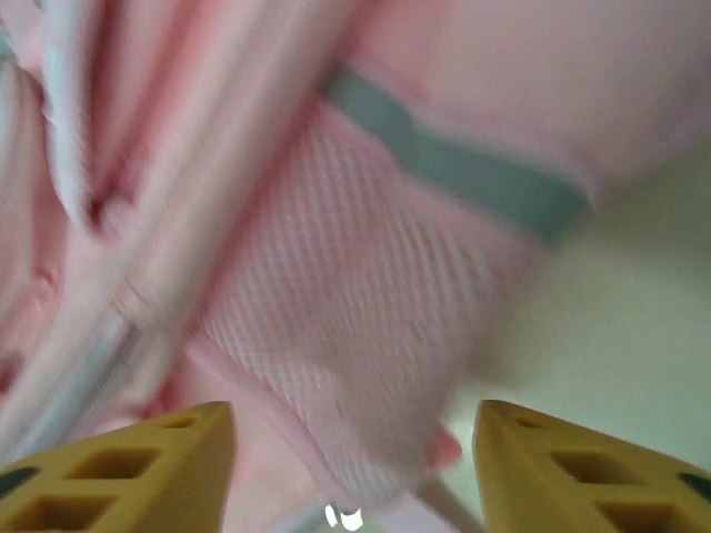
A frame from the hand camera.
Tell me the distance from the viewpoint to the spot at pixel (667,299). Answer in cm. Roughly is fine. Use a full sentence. The distance from the camera to the spot at pixel (667,299) is 12 centimetres.
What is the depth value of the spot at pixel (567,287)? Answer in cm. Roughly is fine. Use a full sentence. The camera sees the spot at pixel (567,287) at a depth of 13 centimetres.
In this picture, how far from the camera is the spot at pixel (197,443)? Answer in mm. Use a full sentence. The estimated depth of the spot at pixel (197,443) from the camera is 75 millimetres.
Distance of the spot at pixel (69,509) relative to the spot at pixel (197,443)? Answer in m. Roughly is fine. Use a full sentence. The spot at pixel (197,443) and the spot at pixel (69,509) sit about 0.02 metres from each other.
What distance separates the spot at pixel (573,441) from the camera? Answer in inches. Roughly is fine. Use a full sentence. The z-distance from the camera to the spot at pixel (573,441) is 3 inches.
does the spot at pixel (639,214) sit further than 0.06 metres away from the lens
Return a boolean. True
